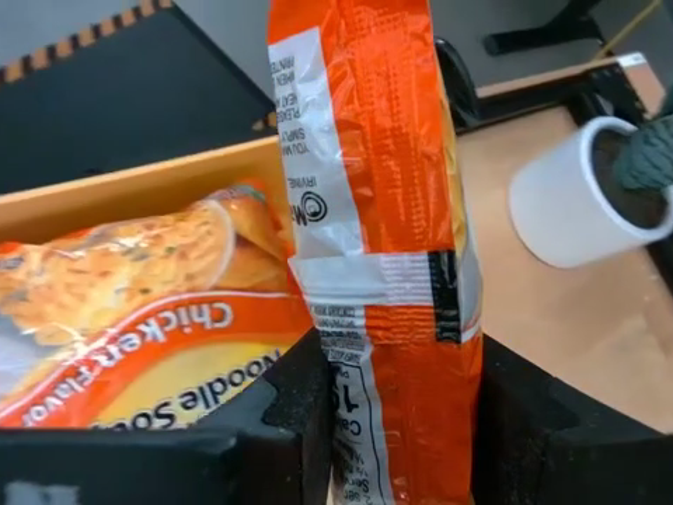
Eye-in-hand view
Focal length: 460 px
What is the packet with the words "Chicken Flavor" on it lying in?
A yellow-orange box or bin
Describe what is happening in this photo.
A black gripper is holding an orange packet up close to the camera. Behind it, a chicken flavor noodle soup packet lies in a yellow-orange bin. To the right, a potted plant stands on a light brown surface.
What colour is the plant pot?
White
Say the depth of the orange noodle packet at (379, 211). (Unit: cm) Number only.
7.1
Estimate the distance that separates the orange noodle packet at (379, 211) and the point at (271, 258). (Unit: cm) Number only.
11.4
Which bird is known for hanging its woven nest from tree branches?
The weaver bird
